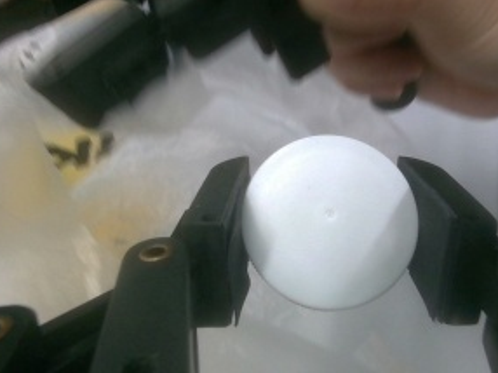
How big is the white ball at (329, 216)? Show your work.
Actual span ≈ 3.4 cm
Edge pixels: (329, 136), (329, 309)
Span in the image = 309 − 136 = 173 px
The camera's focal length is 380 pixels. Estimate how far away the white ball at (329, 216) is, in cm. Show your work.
Depth = focal length × actual span ÷ span in the image = 380 × 3.4 ÷ 173 = 7.5 cm
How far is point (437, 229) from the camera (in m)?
0.073
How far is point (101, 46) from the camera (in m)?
0.107
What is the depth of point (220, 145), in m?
0.331
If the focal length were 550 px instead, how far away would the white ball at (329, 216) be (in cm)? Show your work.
Depth = focal length × actual span ÷ span in the image = 550 × 3.4 ÷ 173 = 10.8 cm
